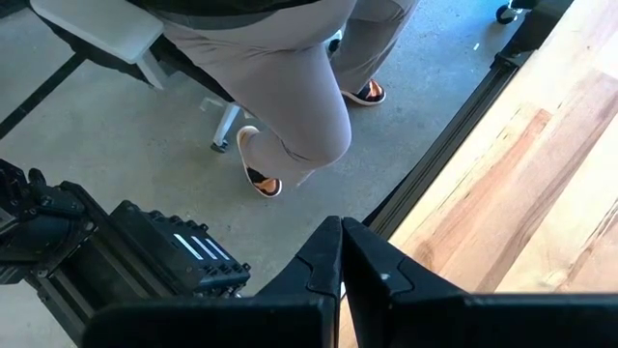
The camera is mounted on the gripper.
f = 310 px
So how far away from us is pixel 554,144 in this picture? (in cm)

29.3cm

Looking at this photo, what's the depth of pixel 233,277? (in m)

0.320m

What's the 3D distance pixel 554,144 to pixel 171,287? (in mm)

374mm

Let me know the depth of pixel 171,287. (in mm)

269mm

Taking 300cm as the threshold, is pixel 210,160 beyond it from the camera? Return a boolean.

false

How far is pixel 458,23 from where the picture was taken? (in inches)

50.5in

